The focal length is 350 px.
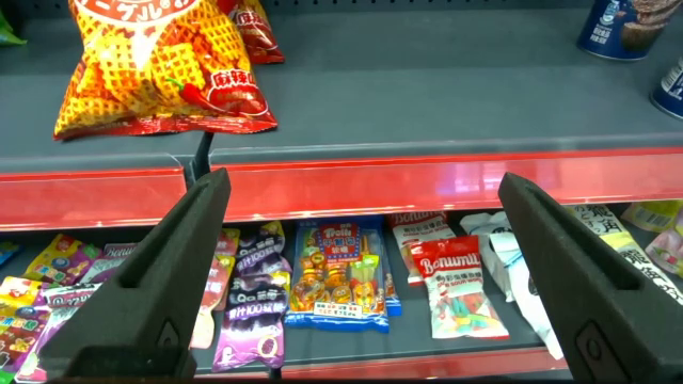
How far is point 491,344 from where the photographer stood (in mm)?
539

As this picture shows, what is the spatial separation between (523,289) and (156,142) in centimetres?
57.4

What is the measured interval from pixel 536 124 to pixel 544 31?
0.216 metres

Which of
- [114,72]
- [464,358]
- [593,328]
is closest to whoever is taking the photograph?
[593,328]

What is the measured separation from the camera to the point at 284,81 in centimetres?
31.4

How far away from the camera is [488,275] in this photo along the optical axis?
0.621 m

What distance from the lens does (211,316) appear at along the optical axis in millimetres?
576

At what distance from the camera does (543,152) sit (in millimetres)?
245

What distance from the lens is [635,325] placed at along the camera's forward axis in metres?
0.068

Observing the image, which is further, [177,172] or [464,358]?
[464,358]

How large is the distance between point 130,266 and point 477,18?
486mm

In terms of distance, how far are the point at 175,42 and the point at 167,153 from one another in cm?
7.3

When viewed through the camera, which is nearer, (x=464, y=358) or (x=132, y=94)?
(x=132, y=94)

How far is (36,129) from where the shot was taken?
25.8cm

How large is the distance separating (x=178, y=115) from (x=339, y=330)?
1.374 ft

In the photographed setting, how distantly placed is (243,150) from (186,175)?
43 millimetres

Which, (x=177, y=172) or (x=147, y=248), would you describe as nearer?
(x=147, y=248)

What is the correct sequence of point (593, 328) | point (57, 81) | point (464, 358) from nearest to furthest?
point (593, 328) < point (57, 81) < point (464, 358)

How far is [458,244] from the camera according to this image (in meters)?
0.635

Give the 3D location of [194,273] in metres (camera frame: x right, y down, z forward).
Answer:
(-0.040, 0.021, 0.094)

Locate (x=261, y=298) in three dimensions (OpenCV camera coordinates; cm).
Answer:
(-13.4, 17.0, 58.8)

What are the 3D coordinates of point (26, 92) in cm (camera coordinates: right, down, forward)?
(-27.5, -9.2, 30.1)

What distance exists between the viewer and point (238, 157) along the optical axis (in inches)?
9.31
